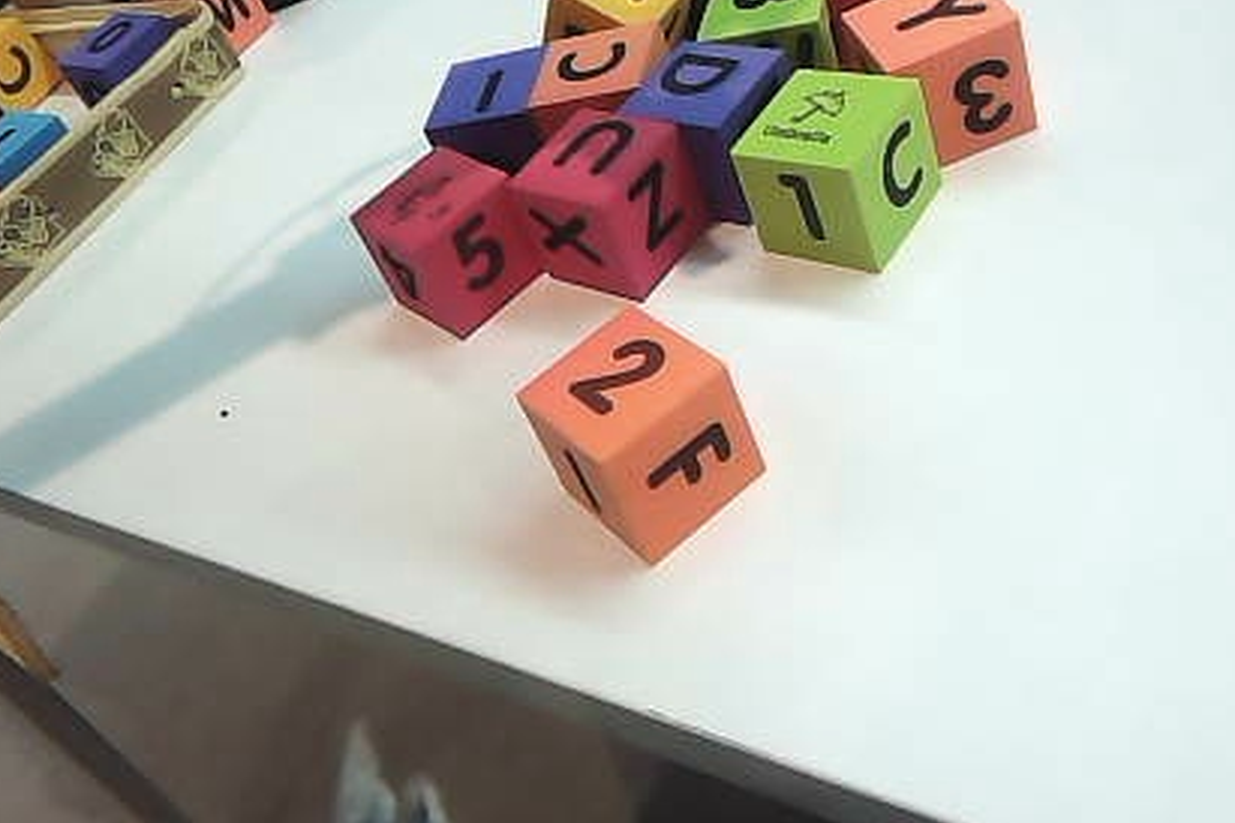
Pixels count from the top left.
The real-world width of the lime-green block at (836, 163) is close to 0.075 m.
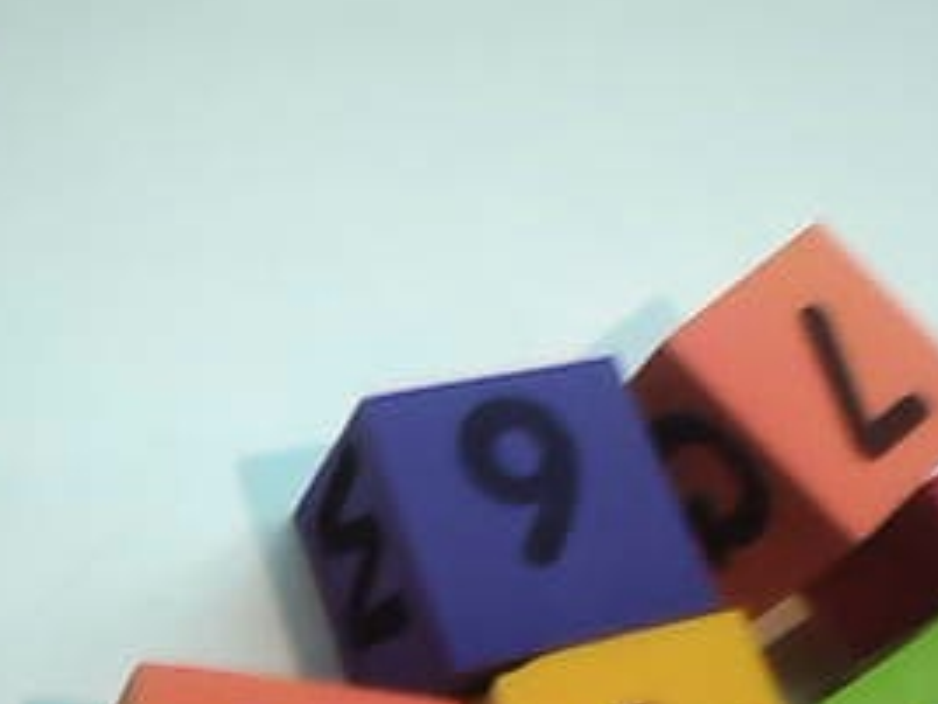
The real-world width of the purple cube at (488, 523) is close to 0.067 m.
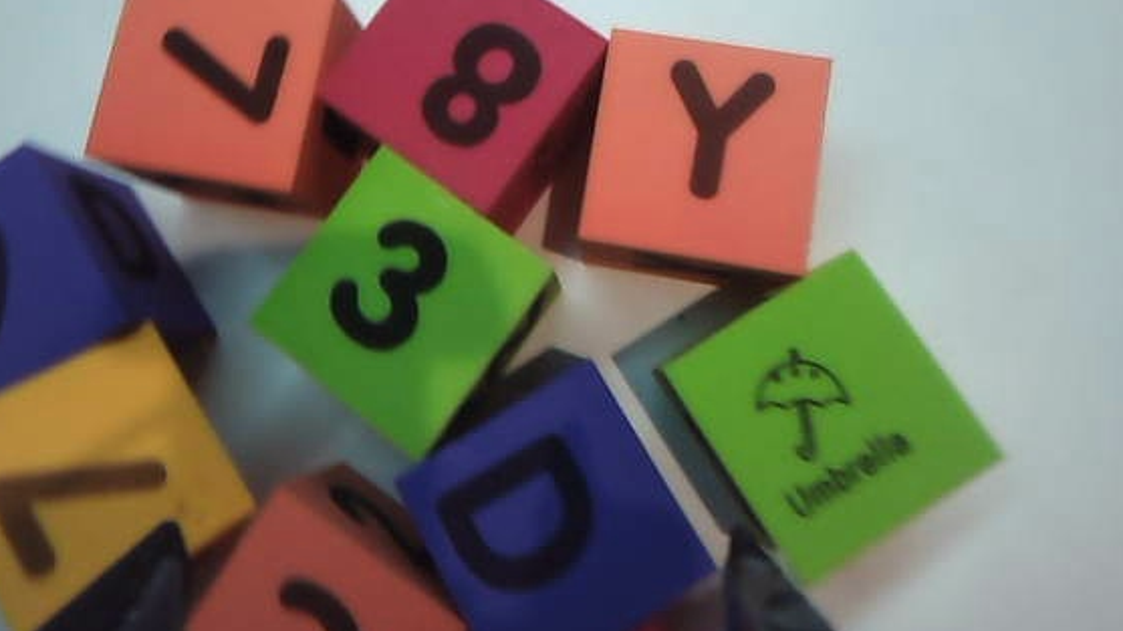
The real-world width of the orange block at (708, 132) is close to 0.049 m.
